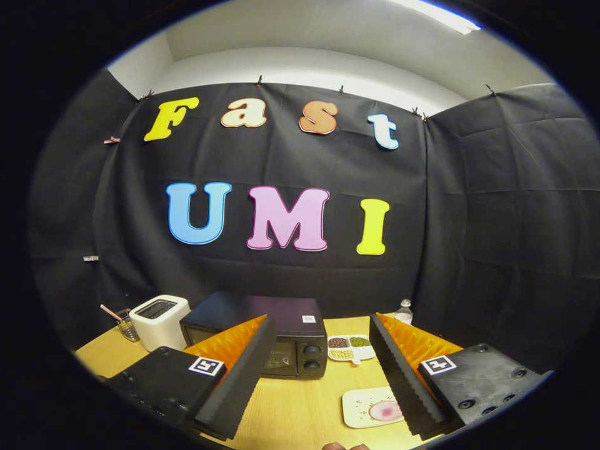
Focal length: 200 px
> From the camera's point of view, which is nearer: point column 467, row 197 or the toaster oven near column 291, row 350? Use a full sentence.
Weighing point column 467, row 197 against the toaster oven near column 291, row 350 for camera distance, the nearer is the toaster oven near column 291, row 350.
> Point column 270, row 119 closer than 150 cm to the lens? True or false?
true
> Please report the distance between the lens and point column 337, row 105. Use a full sentence.
The distance between the lens and point column 337, row 105 is 96.7 cm.
> Point column 343, row 307 — depth? Use a full sentence.
The distance between the camera and point column 343, row 307 comes out to 92.0 cm.
